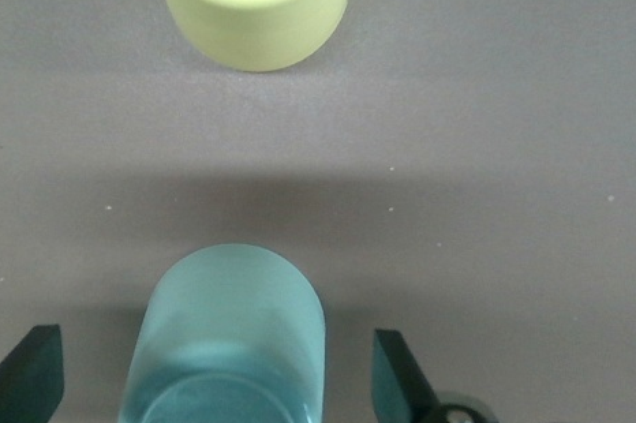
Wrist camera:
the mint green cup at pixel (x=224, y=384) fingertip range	3 cm
